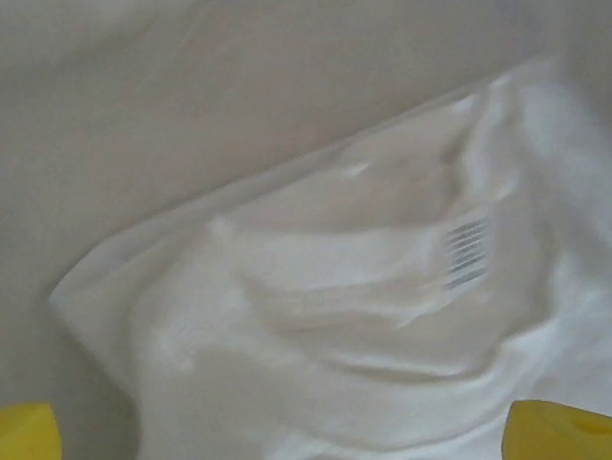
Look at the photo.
Quick one: depth of the point at column 10, row 81? In cm, please. No need to be exact. Spell it out. Answer: Thirteen centimetres
How far is the point at column 119, row 165 to the point at column 509, row 236? In cm, please. No need to be exact. Spell it out. Answer: Seventeen centimetres
What is the distance between the camera and the point at column 284, row 432? In cm, please. No need to be exact. Spell it out. Answer: Seventeen centimetres
Is the point at column 119, row 165 less than 8.3 centimetres away from where the picture was taken? Yes or no? Answer: No
How much farther into the scene does the point at column 509, row 236 lie than the point at column 273, row 11? In cm, please. No need to be exact. Spell it out. Answer: Seven centimetres
What's the z-distance of the point at column 177, row 275 from the camera? In cm, please. No need to be exact. Spell it out. Answer: Fifteen centimetres
How far does the camera sit from the point at column 19, row 279? In cm, please. No need to be exact. Spell it out. Answer: Thirteen centimetres
